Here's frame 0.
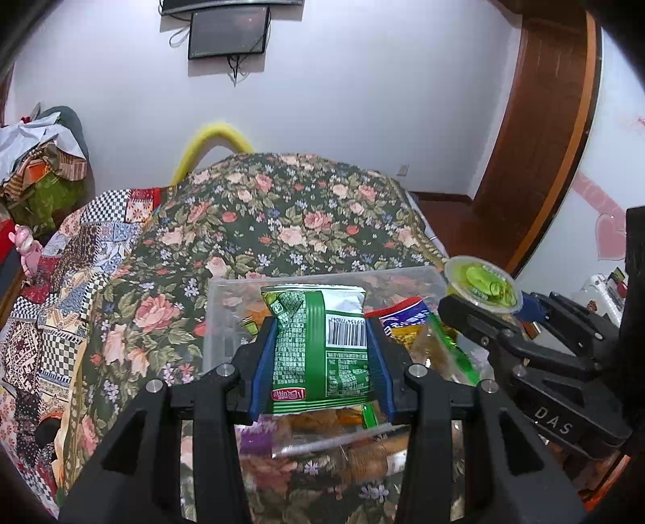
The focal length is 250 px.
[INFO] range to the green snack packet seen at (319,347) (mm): 103
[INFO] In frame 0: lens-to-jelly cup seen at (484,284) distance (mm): 127
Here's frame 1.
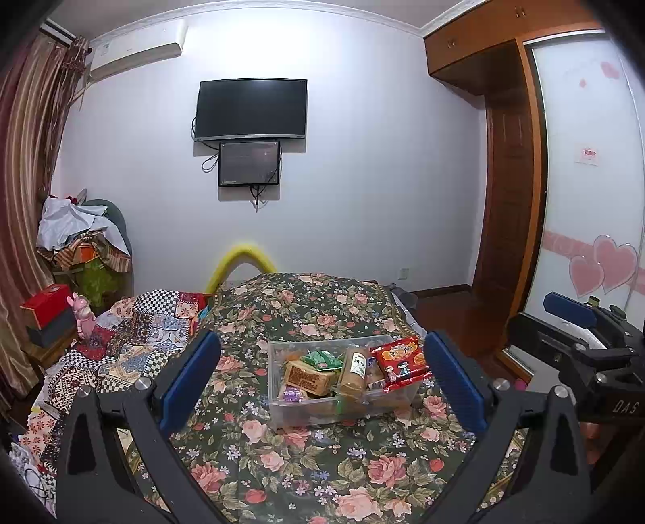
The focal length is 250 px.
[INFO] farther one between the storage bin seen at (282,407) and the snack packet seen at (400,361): snack packet
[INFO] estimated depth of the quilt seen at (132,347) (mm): 674
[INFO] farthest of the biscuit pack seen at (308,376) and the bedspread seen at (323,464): biscuit pack
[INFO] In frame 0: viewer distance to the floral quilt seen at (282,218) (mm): 511
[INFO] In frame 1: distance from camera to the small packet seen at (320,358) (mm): 394
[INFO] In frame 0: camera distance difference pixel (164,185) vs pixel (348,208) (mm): 671
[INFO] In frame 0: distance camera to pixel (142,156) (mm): 1069
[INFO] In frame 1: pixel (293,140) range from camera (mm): 1508
